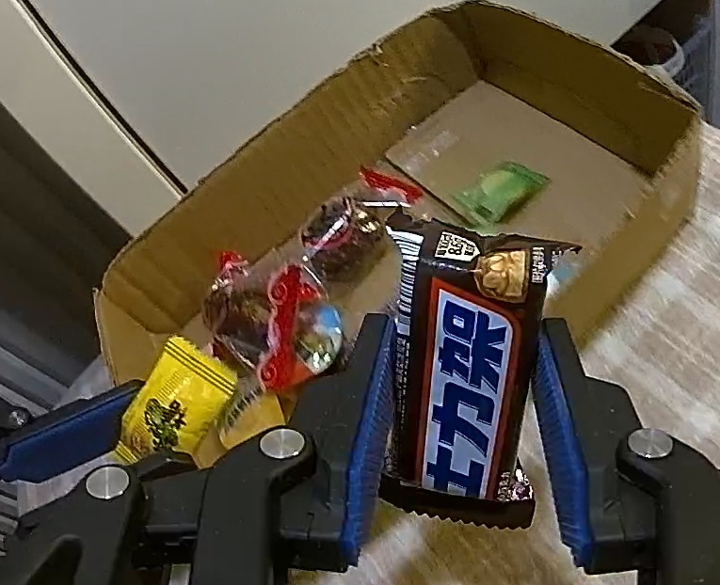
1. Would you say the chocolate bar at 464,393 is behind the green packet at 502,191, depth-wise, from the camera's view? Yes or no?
No
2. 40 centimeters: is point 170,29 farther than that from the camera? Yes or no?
No
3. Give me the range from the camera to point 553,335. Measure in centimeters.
10.8 centimeters
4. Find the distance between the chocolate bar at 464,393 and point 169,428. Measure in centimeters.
8.6 centimeters
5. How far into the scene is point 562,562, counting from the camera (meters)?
0.195 meters
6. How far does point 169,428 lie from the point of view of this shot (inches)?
6.1 inches
